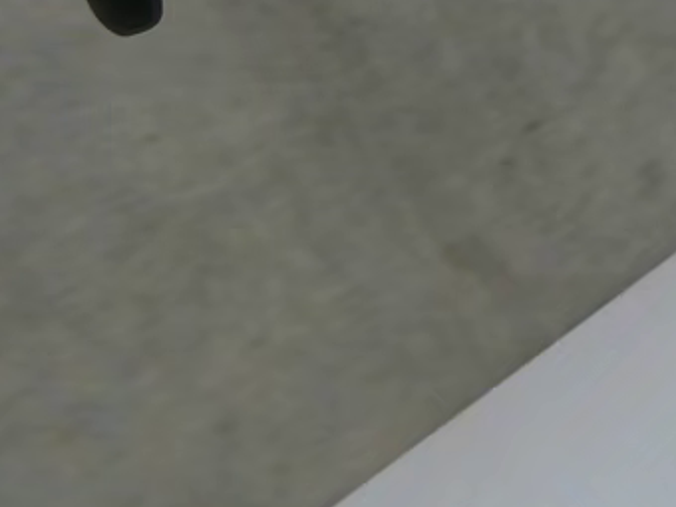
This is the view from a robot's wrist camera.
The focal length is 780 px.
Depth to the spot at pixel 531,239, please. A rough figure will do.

66 cm

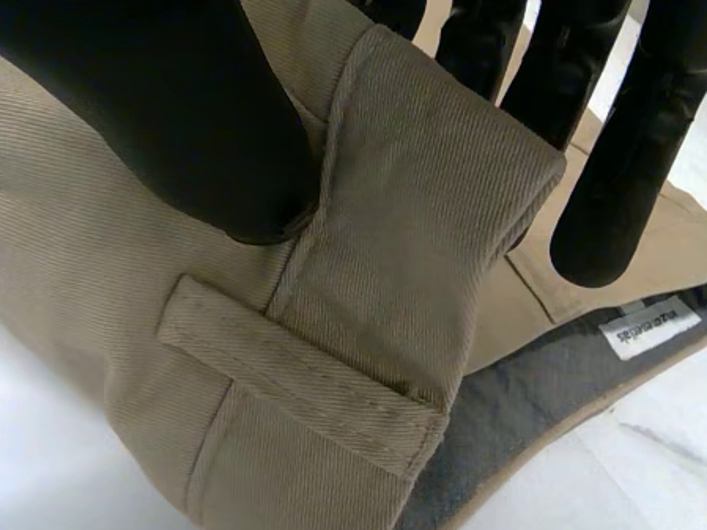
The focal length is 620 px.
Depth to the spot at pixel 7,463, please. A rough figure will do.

15 cm

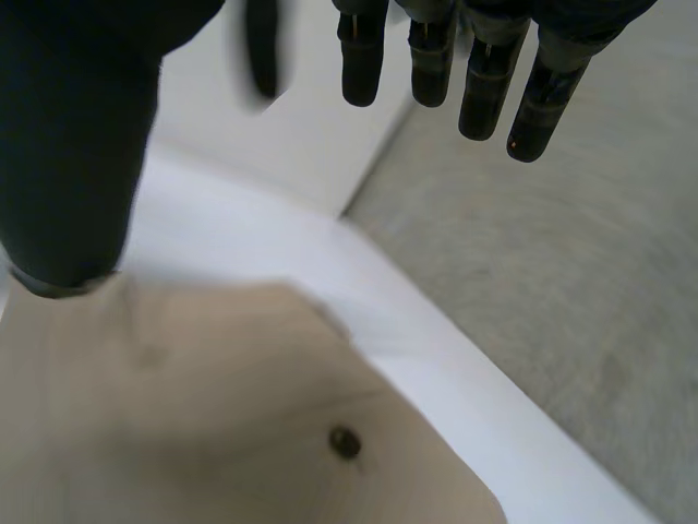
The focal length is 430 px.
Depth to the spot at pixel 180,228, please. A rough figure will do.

48 cm

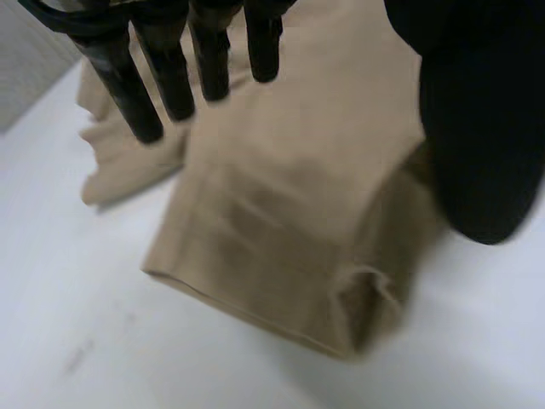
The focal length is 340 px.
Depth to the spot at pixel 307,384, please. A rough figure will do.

18 cm

